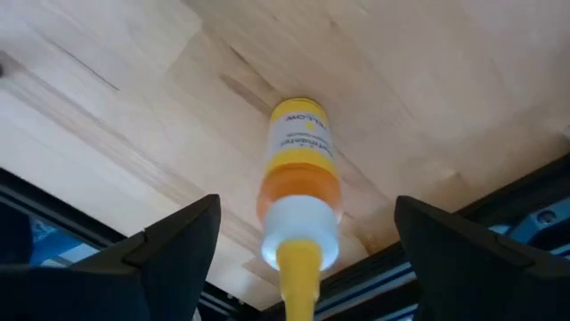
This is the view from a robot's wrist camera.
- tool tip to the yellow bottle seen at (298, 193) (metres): 0.010
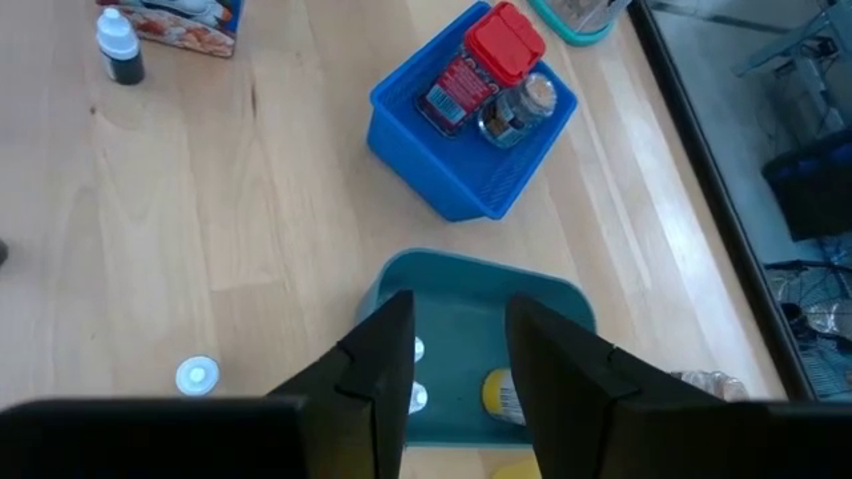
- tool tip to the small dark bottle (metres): 0.243
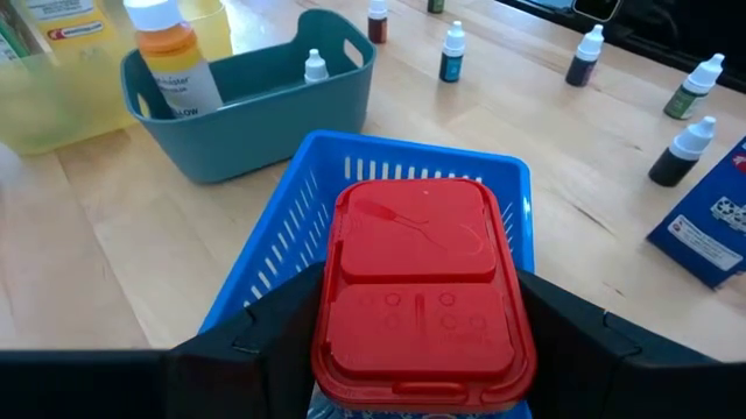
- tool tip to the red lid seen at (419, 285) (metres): 0.023
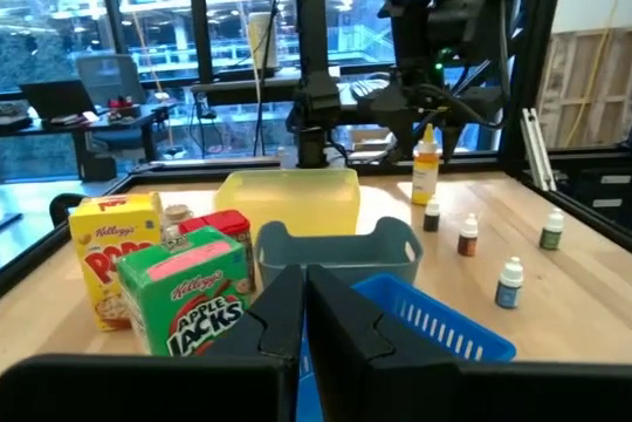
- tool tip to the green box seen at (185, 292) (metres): 0.139
